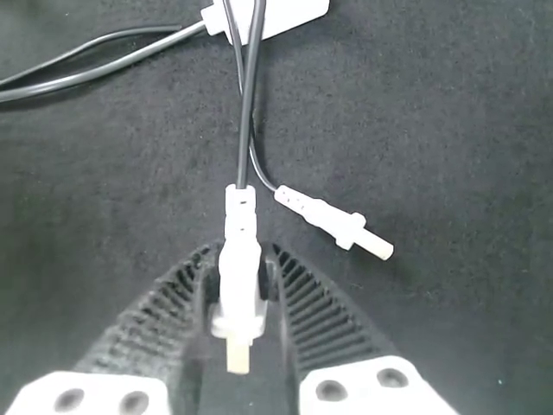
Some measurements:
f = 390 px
### What distance is the slim white plug near <239, 277> from the camera at? Answer in centimetres. Just the number.
11.6

### please estimate depth for the point at <98, 294>
Answer in centimetres. Just the number.
17.5

### What's the depth of the point at <515, 384> in this frame? Answer in centimetres. Just the number.
15.3

